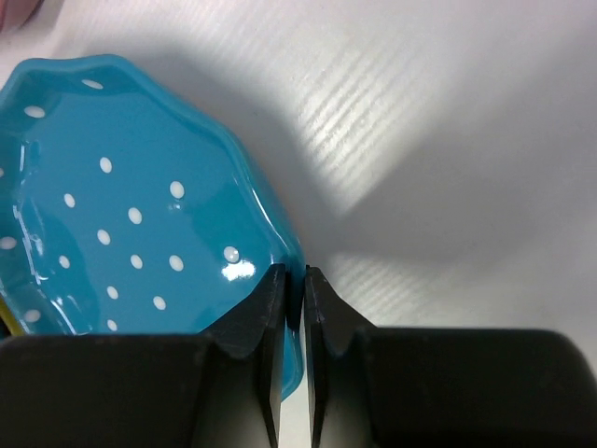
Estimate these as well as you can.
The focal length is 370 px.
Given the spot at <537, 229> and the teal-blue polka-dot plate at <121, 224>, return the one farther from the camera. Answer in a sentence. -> The teal-blue polka-dot plate at <121, 224> lies farther out.
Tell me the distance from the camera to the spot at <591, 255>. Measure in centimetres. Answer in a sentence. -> I'd estimate 12.4 centimeters.
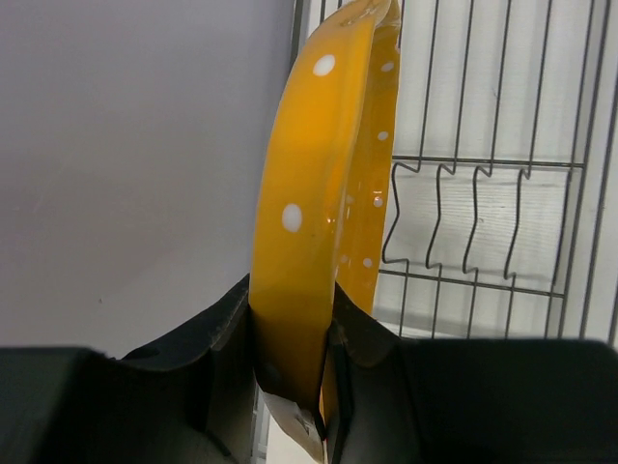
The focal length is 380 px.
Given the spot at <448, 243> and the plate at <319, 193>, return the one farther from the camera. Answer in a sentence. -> The spot at <448, 243> lies farther out.
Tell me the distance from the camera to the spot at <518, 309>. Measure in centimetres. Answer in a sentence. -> I'd estimate 34.3 centimeters.
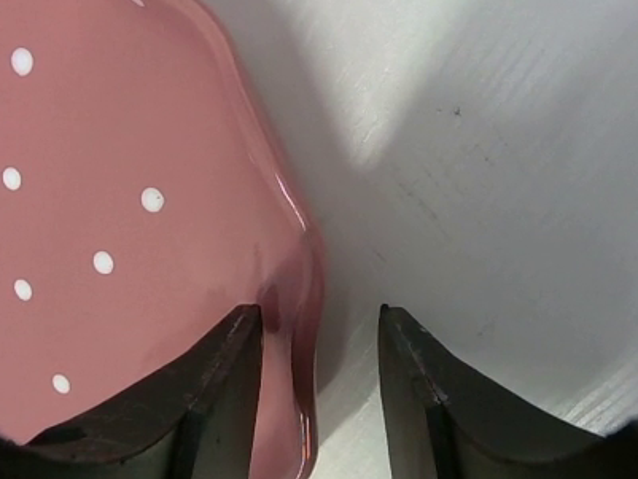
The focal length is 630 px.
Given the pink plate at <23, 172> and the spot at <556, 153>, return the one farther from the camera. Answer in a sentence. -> The pink plate at <23, 172> lies farther out.
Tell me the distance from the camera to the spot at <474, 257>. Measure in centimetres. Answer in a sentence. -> I'd estimate 13.5 centimeters.
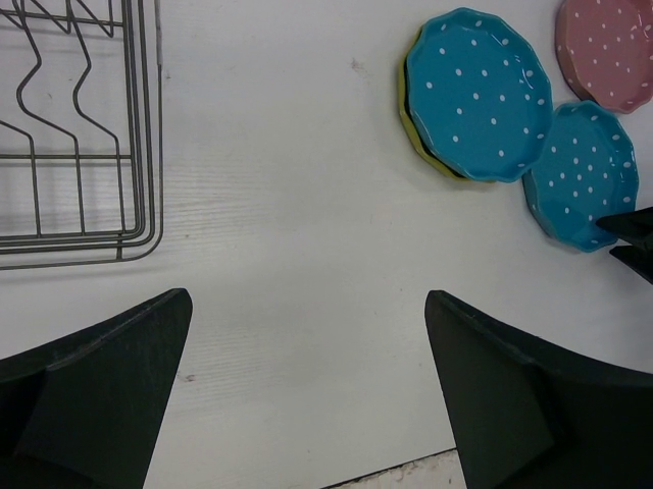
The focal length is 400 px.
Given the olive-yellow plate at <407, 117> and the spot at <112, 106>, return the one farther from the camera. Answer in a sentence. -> The olive-yellow plate at <407, 117> lies farther out.
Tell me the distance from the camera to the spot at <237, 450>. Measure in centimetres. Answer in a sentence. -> I'd estimate 37.7 centimeters.
